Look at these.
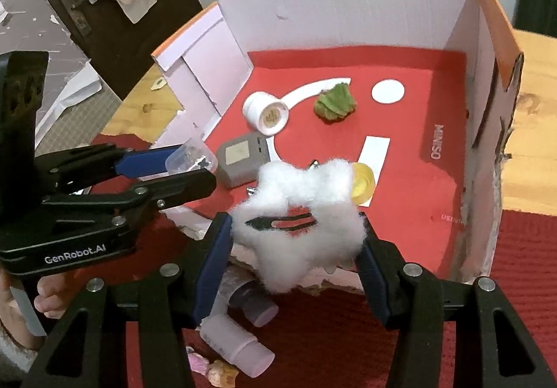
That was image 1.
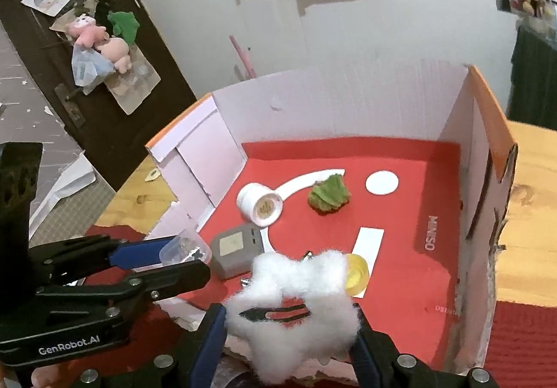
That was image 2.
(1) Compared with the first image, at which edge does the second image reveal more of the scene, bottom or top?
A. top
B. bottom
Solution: A
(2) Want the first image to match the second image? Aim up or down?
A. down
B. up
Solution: B
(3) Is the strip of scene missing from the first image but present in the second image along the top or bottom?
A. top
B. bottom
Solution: A
